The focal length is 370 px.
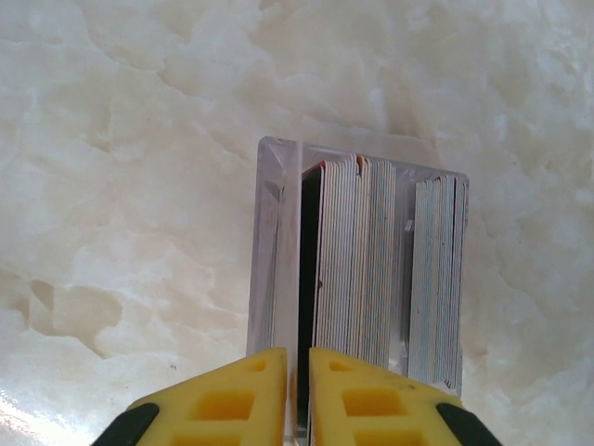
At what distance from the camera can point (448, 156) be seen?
0.22 metres

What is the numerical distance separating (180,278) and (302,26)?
146 mm

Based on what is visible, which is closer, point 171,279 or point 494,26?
point 171,279

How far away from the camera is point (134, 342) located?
0.17 metres

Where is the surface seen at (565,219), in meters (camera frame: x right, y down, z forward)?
(0.177, -0.005, 0.239)

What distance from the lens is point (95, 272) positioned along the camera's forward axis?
0.543 feet

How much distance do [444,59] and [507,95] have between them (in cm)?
4.9

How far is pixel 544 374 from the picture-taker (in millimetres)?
231

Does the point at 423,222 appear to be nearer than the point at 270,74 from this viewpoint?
Yes

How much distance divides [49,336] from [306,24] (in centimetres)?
19.8

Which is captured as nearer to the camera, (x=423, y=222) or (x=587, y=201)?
(x=423, y=222)

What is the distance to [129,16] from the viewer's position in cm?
17.2

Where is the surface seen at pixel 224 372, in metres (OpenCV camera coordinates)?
(-0.015, 0.030, 0.076)

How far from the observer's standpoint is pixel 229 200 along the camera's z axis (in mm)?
182

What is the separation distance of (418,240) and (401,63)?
0.12 metres

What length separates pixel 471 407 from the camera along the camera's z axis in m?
0.22

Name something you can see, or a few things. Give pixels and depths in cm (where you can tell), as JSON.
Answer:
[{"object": "clear plastic box", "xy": [269, 251]}, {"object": "credit cards", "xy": [357, 260], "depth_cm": 11.8}]

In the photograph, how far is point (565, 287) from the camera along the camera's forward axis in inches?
9.33
